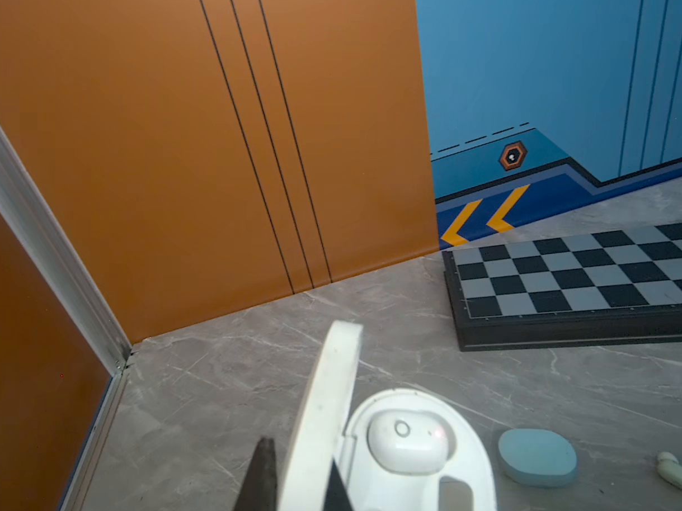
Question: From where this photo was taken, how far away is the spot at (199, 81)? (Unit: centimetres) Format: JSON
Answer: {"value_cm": 49.8}

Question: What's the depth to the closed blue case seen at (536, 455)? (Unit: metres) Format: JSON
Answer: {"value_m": 0.361}

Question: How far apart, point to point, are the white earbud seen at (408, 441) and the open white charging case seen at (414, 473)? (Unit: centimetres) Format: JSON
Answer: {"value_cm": 0.7}

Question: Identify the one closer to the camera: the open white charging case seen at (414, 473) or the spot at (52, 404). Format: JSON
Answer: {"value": "open white charging case seen at (414, 473)"}

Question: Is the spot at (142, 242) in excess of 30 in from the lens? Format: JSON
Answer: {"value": false}

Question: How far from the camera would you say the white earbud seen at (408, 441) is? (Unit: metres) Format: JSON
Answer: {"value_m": 0.108}

